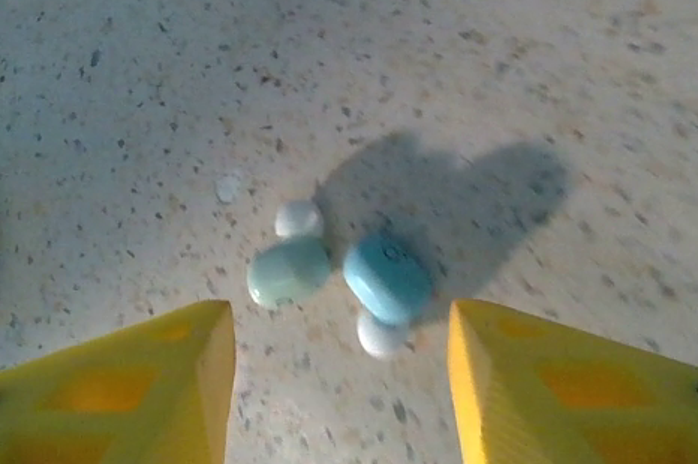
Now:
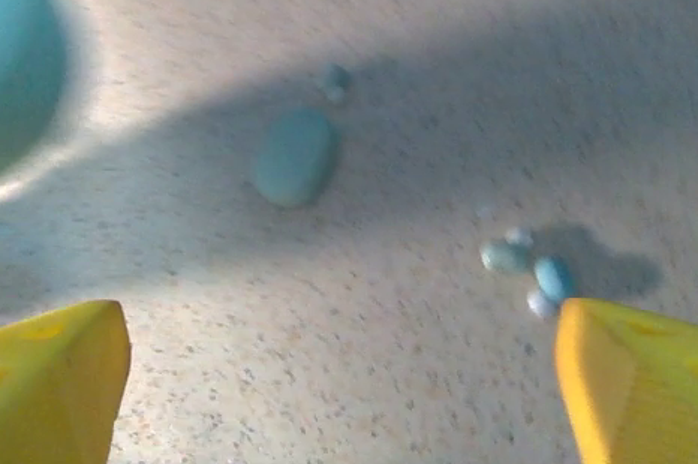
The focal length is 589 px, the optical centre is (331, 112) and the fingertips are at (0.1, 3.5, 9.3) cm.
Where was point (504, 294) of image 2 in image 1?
[320, 326]
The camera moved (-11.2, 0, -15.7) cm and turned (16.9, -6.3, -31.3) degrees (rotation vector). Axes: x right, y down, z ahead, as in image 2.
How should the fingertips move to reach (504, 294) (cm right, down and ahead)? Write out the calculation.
Match in image 1: (320, 326)
Lens distortion: small
Corrected for the turn = (320, 326) rotated by (-16.9, 6.3, 31.3) degrees = (207, 514)
Shift in x = 207 − 504 = -297 px
Pixels from centre = 207 − 331 = -124 px
Depth = (focal length × move right − pixels from centre × move ahead) / shift = (589 × (-11.2) − (-124) × (-15.7)) / (-297) = (-6596.8 − 1946.8) / (-297) = -8543.6 / (-297) = 28.8 cm
Right of the camera = (x − centre x) × depth / focal length = (504 − 331) × 28.8 / 589 = 8.5 cm
Down from the camera = (y − centre y) × depth / focal length = (294 − 112) × 28.8 / 589 = 8.9 cm
Offset = (right, down, depth) − fingertips = (8.5, 8.9, 28.8) − (0.1, 3.5, 9.3) = (8.4, 5.4, 19.5) cm
Is that point where the fingertips would close? no
